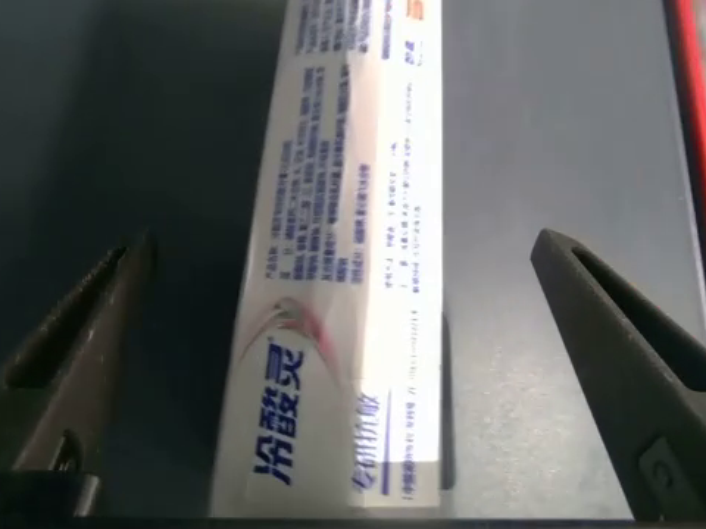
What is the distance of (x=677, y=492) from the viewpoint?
8.2cm

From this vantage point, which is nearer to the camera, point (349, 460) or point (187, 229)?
point (349, 460)

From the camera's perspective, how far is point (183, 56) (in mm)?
180

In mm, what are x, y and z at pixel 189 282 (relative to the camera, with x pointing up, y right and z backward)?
(-6, -54, -153)

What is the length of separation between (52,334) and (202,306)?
6.8 cm

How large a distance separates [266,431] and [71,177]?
0.125m

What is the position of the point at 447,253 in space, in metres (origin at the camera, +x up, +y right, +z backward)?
(0.004, 0.032, -0.169)

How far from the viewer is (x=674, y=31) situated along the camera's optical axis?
0.732 ft

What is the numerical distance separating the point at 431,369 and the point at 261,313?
35 millimetres

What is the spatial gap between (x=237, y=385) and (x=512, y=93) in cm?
16.3

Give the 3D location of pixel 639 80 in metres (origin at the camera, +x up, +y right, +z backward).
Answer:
(0.076, 0.117, -0.210)

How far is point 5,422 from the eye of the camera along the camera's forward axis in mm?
66

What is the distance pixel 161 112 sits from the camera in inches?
6.75

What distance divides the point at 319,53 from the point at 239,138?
6.5 cm

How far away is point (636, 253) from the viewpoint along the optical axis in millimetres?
183

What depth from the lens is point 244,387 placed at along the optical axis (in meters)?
0.088

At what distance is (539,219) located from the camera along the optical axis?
0.589 feet

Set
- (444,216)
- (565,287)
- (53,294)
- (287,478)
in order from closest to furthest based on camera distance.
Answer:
(287,478) < (565,287) < (53,294) < (444,216)

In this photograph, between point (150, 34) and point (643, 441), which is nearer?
point (643, 441)

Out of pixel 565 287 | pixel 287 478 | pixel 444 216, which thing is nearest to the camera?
pixel 287 478

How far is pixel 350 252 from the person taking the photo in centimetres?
9.8

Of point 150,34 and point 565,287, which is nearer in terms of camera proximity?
point 565,287
